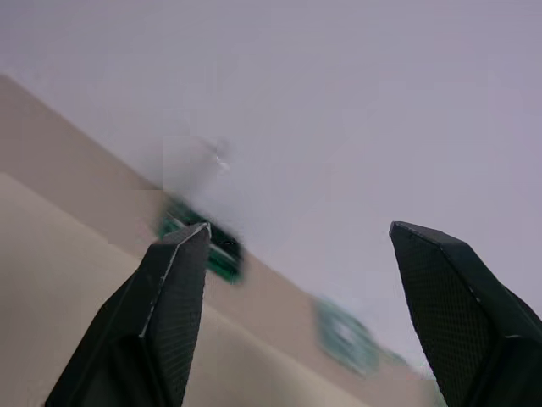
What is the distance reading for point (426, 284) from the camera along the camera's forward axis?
82 millimetres

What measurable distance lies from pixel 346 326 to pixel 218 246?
30.1 cm

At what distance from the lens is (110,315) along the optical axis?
0.061 meters

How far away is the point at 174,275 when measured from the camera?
7.2 centimetres

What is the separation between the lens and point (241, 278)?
572mm

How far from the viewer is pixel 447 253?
7.3 centimetres

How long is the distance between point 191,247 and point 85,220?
15.02 inches

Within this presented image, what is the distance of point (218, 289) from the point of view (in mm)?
498

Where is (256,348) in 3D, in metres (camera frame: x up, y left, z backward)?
(-0.195, 0.023, -0.451)

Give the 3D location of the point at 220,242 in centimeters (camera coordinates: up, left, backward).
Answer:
(-6.3, 8.8, -56.2)

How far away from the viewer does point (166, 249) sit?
0.247 ft

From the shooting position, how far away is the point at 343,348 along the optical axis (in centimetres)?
61.4

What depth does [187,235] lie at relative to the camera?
87mm

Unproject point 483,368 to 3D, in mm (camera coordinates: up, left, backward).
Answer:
(-30, -39, -61)
